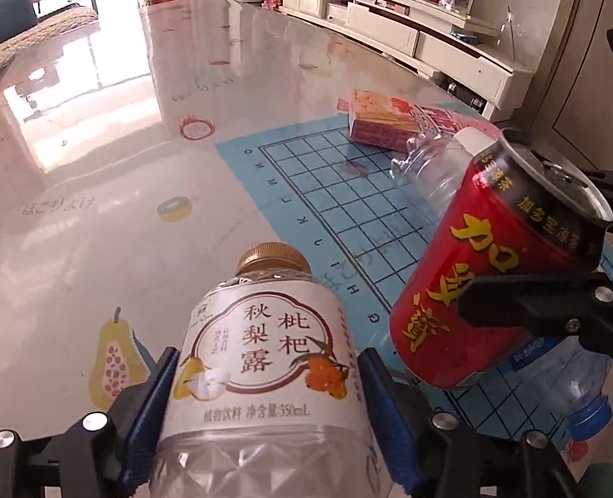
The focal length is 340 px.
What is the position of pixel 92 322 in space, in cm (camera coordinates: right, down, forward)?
(-12.6, 4.2, 16.6)

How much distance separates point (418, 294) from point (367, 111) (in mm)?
218

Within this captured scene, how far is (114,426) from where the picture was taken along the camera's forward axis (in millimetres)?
62

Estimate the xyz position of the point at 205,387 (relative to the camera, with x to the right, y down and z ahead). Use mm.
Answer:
(-24, 34, 74)

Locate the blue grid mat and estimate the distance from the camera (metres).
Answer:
[346,198], 0.253 metres

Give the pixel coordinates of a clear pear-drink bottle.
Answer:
(264,394)

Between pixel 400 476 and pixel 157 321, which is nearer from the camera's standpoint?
pixel 400 476

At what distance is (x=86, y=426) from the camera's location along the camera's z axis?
58 millimetres

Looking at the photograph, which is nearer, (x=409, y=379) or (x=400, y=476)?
(x=400, y=476)

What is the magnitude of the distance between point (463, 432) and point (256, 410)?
51 mm

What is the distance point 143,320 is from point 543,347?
8.94 inches

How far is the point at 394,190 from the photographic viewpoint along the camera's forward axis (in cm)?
26.6

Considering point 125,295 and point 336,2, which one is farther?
point 336,2

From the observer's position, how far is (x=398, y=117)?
29.7 cm

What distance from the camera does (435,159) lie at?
21.6 cm

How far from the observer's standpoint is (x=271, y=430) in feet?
0.21

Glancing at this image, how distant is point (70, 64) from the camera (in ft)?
1.46

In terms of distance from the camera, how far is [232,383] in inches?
2.89

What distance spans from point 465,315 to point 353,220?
148 millimetres
